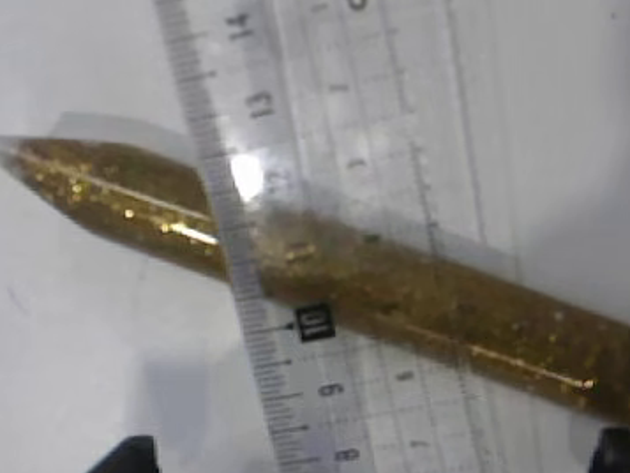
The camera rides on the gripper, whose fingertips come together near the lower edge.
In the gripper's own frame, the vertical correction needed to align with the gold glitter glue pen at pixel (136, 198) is 0.033 meters up.
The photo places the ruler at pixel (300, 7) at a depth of 0.110 meters.
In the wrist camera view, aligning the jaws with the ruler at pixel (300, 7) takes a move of 0.008 meters left and 0.059 meters up.
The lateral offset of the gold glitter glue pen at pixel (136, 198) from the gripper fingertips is 0.032 meters left.
